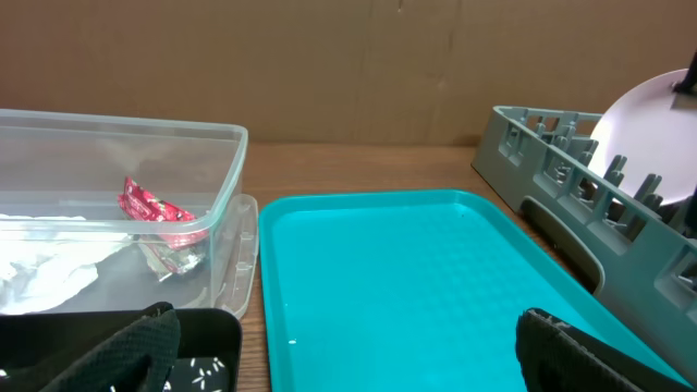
Roughly how much farther back than the surface at (27, 243) is the surface at (84, 139) in centimeters? Number only. Answer: 13.6
If I'm looking through this camera, how far away is the surface at (159, 292) in centimeters? Number only. Answer: 26.1
Say which is nearer to the lens: the surface at (80, 334) or the surface at (88, 216). Answer: surface at (80, 334)
Along the viewing direction, how far away is the surface at (559, 154) in centimeters? Number only. Answer: 41.0
